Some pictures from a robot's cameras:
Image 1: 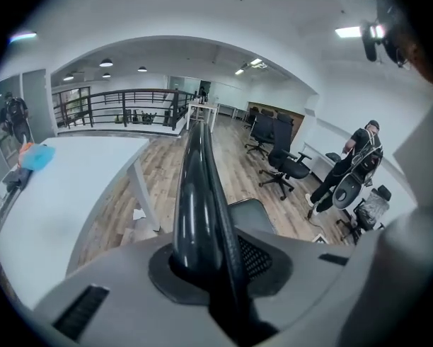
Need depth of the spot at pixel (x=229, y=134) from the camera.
From where the picture was taken, the spot at pixel (x=229, y=134) is about 3.38 m away.
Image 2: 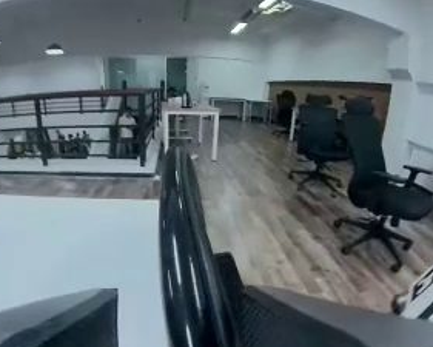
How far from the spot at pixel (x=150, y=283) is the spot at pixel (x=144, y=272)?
The actual distance between the spot at pixel (x=144, y=272) and the spot at pixel (x=150, y=283) is close to 0.03 m.
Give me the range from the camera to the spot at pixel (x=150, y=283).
From the lens, the spot at pixel (x=150, y=283) is about 0.33 m away.
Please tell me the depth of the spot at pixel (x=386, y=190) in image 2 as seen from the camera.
From the look of it, the spot at pixel (x=386, y=190) in image 2 is 1.62 m from the camera.
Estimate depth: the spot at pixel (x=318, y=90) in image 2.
The estimated depth of the spot at pixel (x=318, y=90) in image 2 from the camera is 5.16 m.
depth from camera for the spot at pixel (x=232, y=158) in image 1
The z-distance from the camera to the spot at pixel (x=232, y=158) in image 1 is 2.08 m.
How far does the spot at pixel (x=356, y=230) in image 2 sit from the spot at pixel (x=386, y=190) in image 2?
Straight-line distance, the spot at pixel (x=386, y=190) in image 2 to the spot at pixel (x=356, y=230) in image 2: 0.51 m.
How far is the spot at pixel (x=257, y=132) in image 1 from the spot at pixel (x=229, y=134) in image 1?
The spot at pixel (x=257, y=132) in image 1 and the spot at pixel (x=229, y=134) in image 1 sit about 1.17 m from each other.
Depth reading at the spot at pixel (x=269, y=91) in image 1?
The estimated depth of the spot at pixel (x=269, y=91) in image 1 from the camera is 4.12 m.
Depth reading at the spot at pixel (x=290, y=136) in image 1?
Looking through the camera, the spot at pixel (x=290, y=136) in image 1 is about 1.52 m away.
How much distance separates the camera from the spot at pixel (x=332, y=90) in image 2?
From where the picture was taken, the spot at pixel (x=332, y=90) in image 2 is about 4.71 m away.
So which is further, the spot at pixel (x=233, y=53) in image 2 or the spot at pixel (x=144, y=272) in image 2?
Between the spot at pixel (x=233, y=53) in image 2 and the spot at pixel (x=144, y=272) in image 2, the more distant from the lens is the spot at pixel (x=233, y=53) in image 2.
